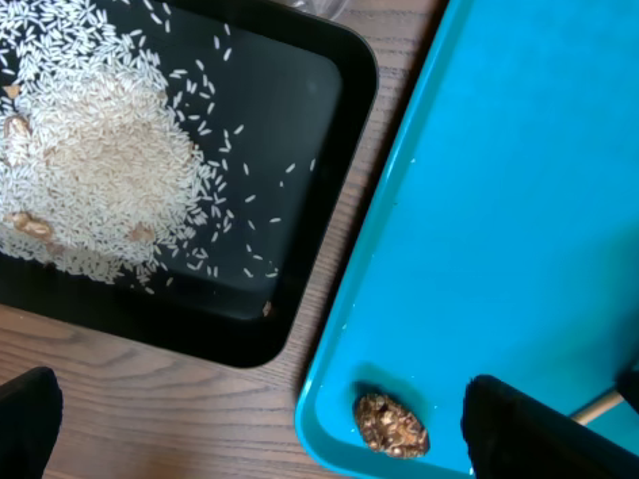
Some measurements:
Is more or less of the teal tray seen at (520, 282) found on the photo's left half than on its right half?
Answer: less
If you swept your gaze across the photo from one side edge to the other, which edge, right or left, should you start from to reach the teal tray seen at (520, 282) as early as possible?
Answer: right
